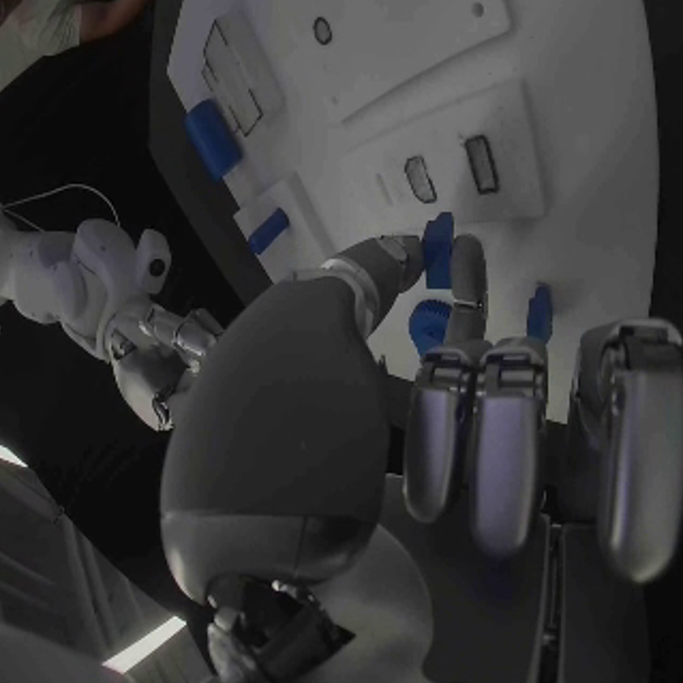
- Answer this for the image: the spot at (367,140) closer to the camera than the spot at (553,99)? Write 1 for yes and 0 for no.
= 0
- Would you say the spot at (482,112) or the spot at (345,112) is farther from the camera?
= spot at (345,112)
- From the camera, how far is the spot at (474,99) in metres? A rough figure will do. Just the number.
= 0.09
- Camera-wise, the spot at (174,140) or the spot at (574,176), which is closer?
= spot at (574,176)
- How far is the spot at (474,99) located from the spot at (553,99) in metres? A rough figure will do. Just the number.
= 0.03
